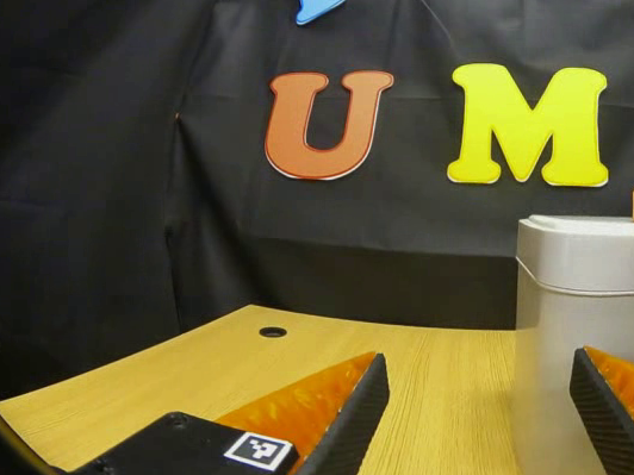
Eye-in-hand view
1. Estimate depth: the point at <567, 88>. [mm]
Its depth is about 632 mm.
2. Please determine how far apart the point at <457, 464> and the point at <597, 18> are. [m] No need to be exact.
Approximately 1.04 m.
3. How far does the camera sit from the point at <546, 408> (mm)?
Roughly 224 mm from the viewpoint.
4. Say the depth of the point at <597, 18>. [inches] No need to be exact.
The depth is 22 in.
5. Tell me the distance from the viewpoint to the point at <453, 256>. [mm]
About 750 mm from the camera.
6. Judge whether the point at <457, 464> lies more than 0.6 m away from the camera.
No
